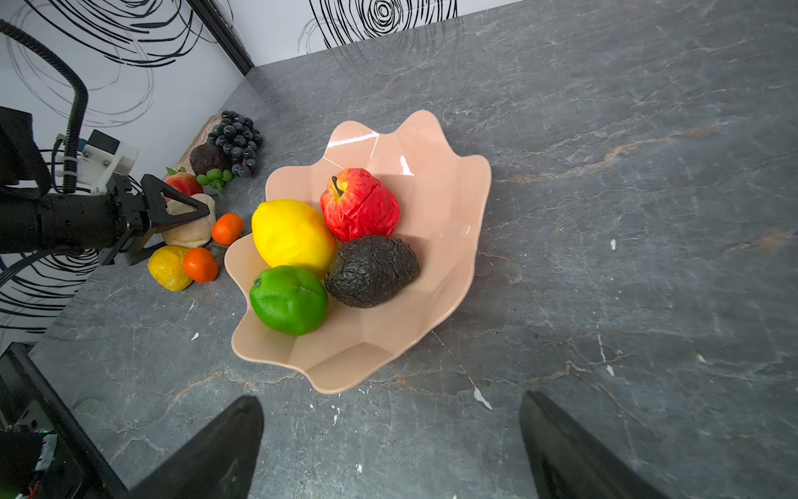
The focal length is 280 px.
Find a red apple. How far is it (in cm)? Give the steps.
Pixel: (358, 203)
Endpoints: (321, 209), (395, 198)
Size in the image = sqrt((395 - 321)**2 + (209 - 198)**2) = 75 px
Physical size ~ 7.0 cm
Depth = focal length * physical size / size in the image = 280 * 7.0 / 75 = 26.1 cm
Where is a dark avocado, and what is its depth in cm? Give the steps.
Pixel: (375, 265)
Endpoints: (332, 294), (408, 244)
Size in the image = sqrt((408 - 332)**2 + (294 - 244)**2) = 91 px
Physical size ~ 7.3 cm
Depth = focal length * physical size / size in the image = 280 * 7.3 / 91 = 22.5 cm
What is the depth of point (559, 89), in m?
0.31
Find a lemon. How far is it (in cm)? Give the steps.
Pixel: (164, 265)
Endpoints: (149, 270), (183, 267)
Size in the image = sqrt((183 - 149)**2 + (270 - 267)**2) = 34 px
Physical size ~ 4.2 cm
Depth = focal length * physical size / size in the image = 280 * 4.2 / 34 = 34.6 cm
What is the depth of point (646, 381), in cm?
17.3
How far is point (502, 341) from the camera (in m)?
0.21
